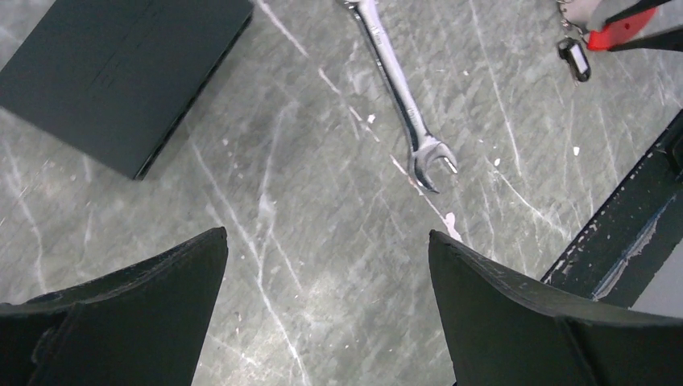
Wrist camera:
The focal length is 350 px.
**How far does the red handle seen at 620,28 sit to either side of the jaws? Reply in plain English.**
I need to move sideways to line up with the red handle seen at 620,28, and the move is 11.9 inches right.

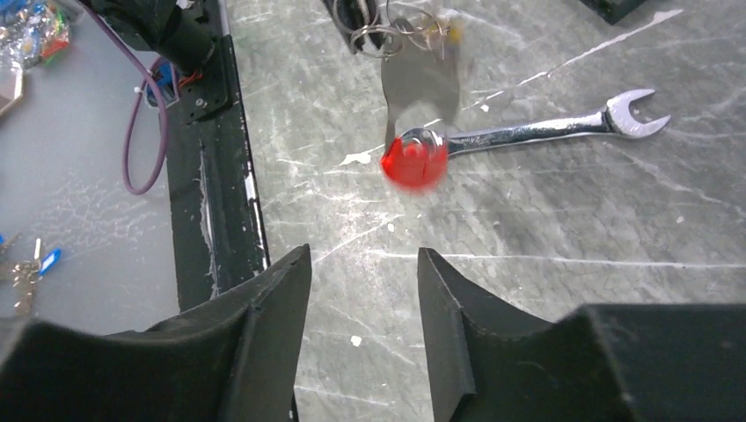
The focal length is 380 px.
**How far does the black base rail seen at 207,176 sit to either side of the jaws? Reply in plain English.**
I need to move sideways to line up with the black base rail seen at 207,176, and the move is 7.9 inches left.

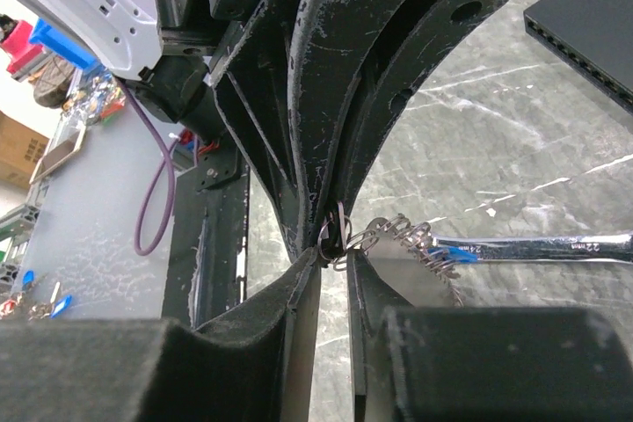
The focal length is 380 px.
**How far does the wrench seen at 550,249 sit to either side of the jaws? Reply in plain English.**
I need to move sideways to line up with the wrench seen at 550,249, and the move is 6.0 inches right.

